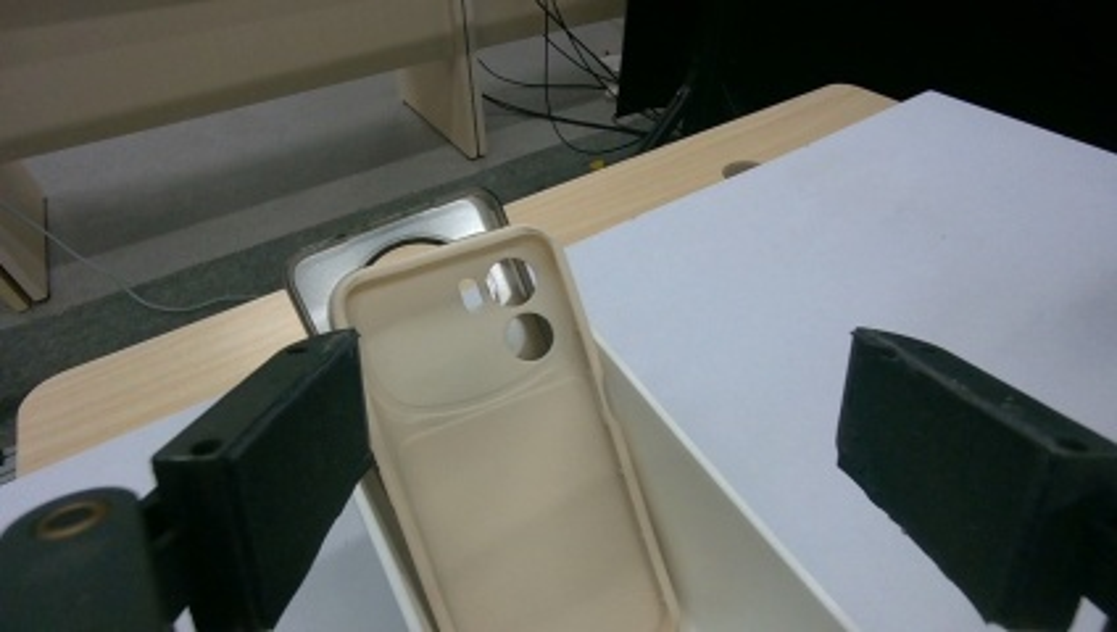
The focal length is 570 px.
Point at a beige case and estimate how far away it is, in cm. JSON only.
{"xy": [499, 441], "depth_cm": 20.4}
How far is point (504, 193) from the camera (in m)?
1.68
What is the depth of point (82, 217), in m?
1.64
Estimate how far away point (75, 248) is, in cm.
153.6
